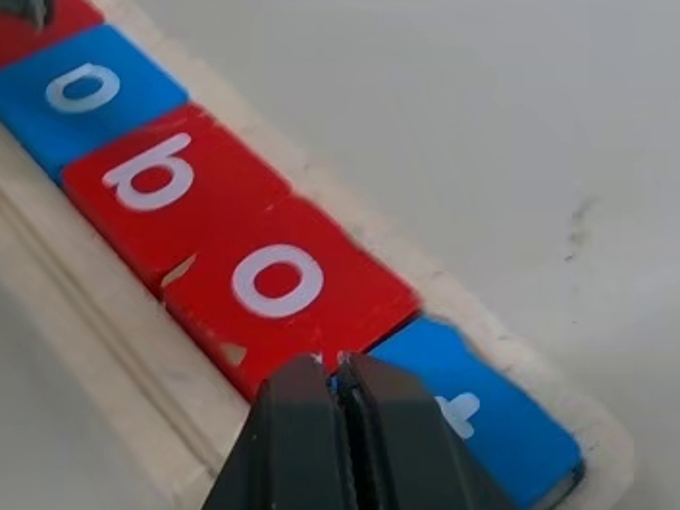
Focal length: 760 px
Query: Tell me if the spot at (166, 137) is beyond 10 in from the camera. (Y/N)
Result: N
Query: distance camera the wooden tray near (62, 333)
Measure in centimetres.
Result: About 12.2 cm
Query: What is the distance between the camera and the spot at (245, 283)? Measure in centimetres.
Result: About 12.1 cm
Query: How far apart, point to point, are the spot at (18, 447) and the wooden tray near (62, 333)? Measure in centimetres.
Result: About 1.9 cm
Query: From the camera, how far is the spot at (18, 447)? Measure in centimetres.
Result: About 11.5 cm
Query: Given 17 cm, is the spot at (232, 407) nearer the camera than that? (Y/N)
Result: Y
